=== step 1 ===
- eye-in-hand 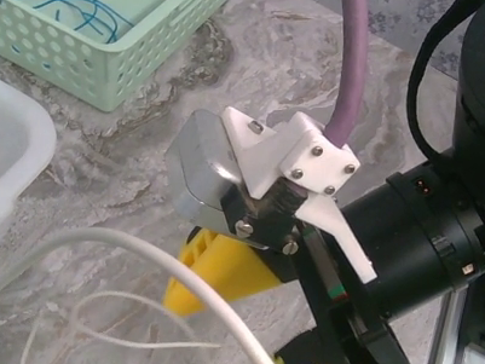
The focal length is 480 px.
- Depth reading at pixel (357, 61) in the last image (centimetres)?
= 13.7
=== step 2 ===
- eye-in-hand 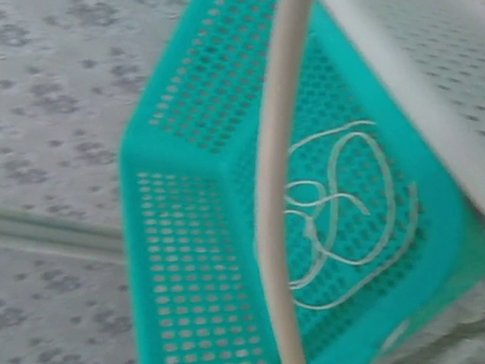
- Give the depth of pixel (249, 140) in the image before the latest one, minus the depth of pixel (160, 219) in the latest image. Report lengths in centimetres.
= -28.7
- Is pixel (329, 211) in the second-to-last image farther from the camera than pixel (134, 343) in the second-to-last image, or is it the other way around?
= pixel (134, 343) in the second-to-last image
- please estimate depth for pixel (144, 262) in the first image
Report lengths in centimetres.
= 36.6
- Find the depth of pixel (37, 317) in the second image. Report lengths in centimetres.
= 59.2
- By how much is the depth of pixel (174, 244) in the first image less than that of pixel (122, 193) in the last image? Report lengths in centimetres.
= 7.5
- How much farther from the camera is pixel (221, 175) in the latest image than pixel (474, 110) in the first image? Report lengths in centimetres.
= 38.8
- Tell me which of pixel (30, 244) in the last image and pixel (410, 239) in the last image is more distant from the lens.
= pixel (30, 244) in the last image
